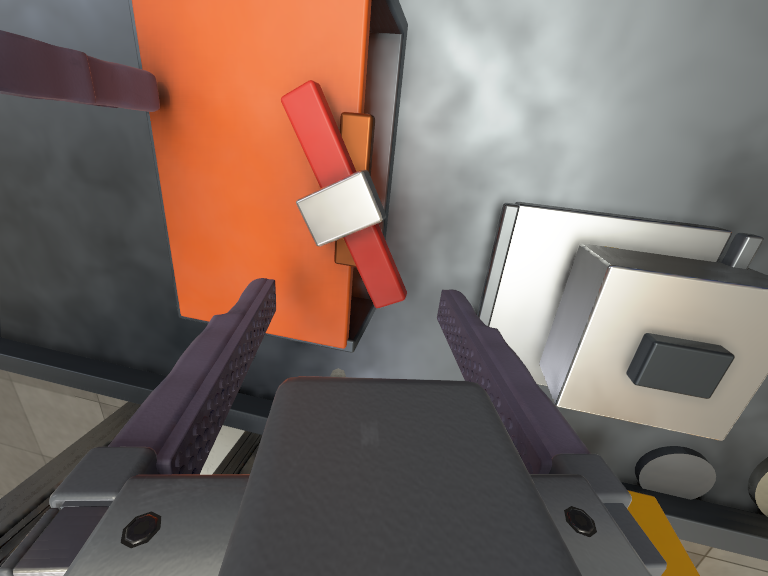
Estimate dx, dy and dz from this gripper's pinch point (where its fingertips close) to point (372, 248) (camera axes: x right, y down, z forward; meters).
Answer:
(0.006, -0.025, -0.001)

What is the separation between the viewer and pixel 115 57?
0.849 feet

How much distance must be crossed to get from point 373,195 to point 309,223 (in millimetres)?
33

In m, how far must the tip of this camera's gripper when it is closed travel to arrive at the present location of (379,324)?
0.135

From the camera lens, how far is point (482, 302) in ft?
0.812

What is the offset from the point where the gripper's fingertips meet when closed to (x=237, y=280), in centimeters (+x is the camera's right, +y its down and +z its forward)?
(-8.1, -1.0, 4.5)

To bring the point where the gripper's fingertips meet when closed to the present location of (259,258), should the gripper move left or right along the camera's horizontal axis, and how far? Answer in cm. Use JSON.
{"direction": "left", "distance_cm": 6.3}

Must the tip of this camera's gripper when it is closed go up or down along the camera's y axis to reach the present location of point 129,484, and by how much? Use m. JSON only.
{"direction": "down", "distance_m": 0.026}

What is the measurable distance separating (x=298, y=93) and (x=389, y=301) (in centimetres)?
10.5

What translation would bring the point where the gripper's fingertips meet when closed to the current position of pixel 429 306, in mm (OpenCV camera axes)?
(51, 10, 116)

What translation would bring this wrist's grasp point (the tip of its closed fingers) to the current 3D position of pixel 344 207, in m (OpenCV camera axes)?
(-0.006, -0.042, -0.017)

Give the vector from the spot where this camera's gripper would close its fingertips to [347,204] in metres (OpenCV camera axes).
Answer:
(-0.004, -0.043, -0.018)

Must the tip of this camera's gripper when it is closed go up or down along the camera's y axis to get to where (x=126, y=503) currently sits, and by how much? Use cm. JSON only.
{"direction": "down", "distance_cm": 2.7}

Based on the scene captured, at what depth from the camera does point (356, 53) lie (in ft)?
0.504

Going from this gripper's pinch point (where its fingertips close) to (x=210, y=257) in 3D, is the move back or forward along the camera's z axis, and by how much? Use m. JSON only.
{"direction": "forward", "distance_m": 0.042}

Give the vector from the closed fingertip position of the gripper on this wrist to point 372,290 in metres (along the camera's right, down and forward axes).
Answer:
(0.006, -0.004, 0.007)

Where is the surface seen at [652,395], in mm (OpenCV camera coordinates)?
(164, 66, 205)

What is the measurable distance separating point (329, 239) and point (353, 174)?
32 millimetres

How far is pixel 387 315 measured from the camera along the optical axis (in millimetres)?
295

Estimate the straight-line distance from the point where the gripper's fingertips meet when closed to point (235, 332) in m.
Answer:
0.066
